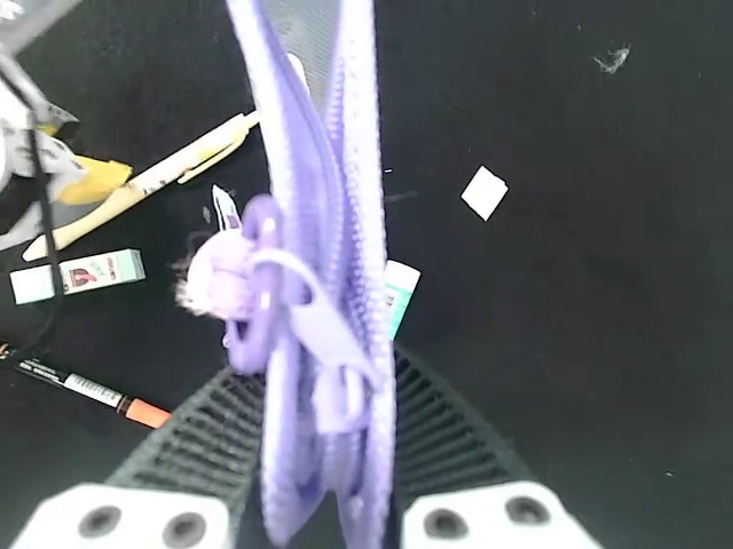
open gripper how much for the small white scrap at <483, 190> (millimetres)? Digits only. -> 22
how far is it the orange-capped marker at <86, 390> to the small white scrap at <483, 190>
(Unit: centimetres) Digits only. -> 24.9
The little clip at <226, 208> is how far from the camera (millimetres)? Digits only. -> 291
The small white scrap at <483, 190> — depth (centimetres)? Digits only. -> 31.1
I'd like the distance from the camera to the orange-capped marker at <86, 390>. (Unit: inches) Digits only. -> 10.8
